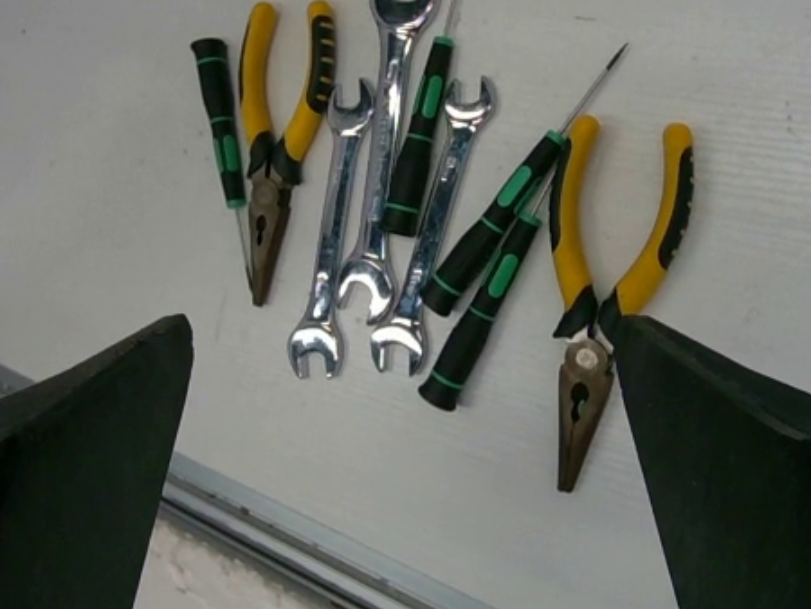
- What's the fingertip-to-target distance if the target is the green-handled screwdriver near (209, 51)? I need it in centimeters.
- Approximately 30.4 centimetres.
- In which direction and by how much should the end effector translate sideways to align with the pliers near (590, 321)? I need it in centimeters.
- 8.0 centimetres right.
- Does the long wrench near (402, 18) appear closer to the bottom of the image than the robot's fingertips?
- No.
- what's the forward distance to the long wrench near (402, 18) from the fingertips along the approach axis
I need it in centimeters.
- Approximately 23.3 centimetres.
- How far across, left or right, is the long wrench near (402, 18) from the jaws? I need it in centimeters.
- 0.1 centimetres right.
